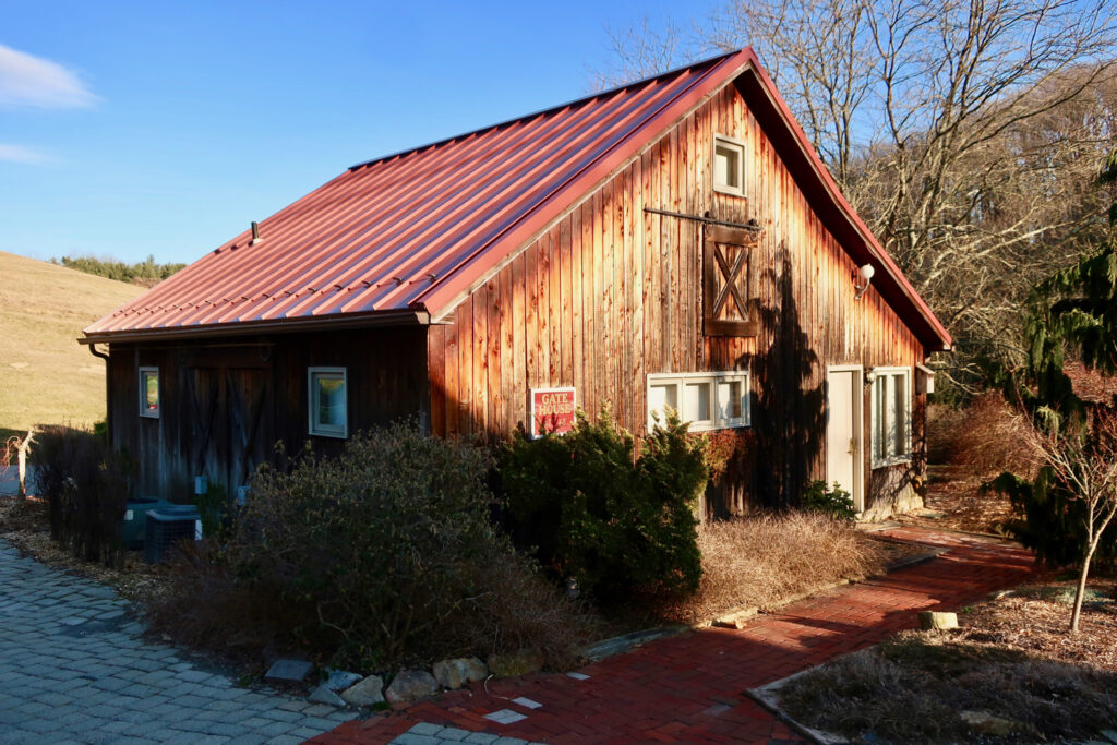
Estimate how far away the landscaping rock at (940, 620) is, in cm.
733.2
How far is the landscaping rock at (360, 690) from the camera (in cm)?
595.7
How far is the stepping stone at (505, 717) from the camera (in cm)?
567.2
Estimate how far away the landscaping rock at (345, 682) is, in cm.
609.8
